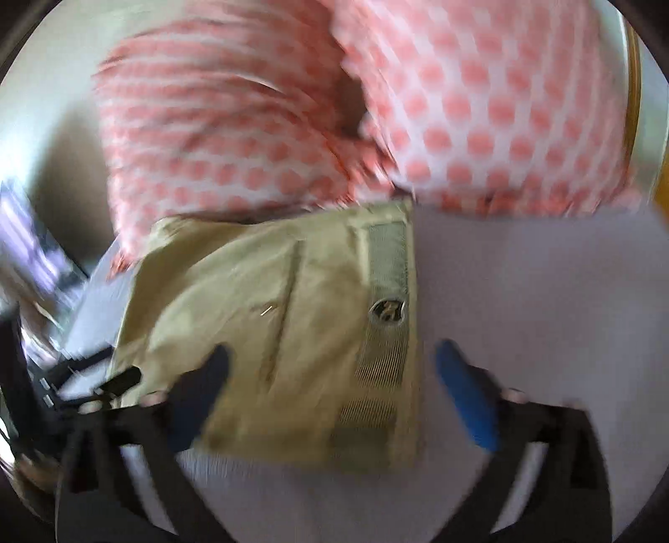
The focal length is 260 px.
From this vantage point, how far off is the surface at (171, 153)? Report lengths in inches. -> ~11.1 inches
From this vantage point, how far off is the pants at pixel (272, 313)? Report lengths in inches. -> ~7.6 inches
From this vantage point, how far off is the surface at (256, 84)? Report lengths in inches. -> ~10.6 inches
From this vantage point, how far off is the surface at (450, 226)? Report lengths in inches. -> ~8.9 inches
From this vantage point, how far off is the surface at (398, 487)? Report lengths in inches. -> ~4.4 inches
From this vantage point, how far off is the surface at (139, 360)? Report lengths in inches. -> ~7.6 inches
